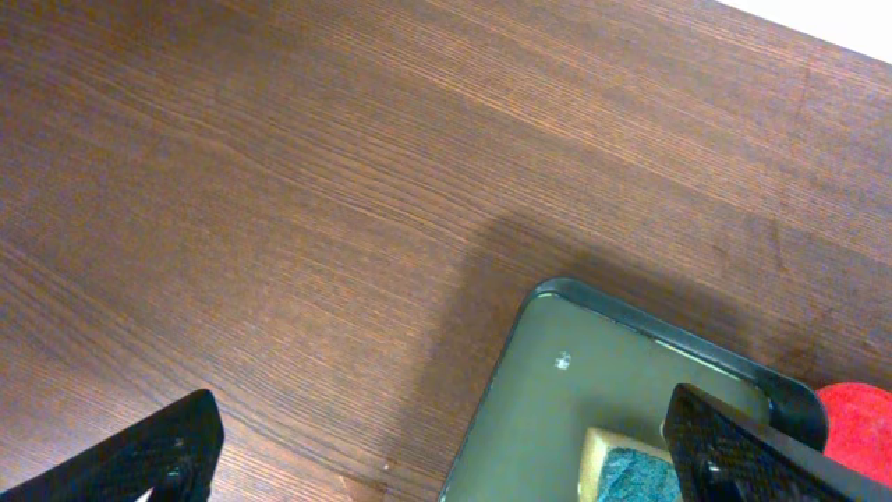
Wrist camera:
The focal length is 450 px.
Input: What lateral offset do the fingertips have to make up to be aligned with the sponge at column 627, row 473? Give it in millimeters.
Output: right 105
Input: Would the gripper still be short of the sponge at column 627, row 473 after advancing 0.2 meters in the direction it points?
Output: No.
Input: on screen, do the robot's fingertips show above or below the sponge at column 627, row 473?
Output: Above.
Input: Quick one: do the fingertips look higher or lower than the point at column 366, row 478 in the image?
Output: Higher.
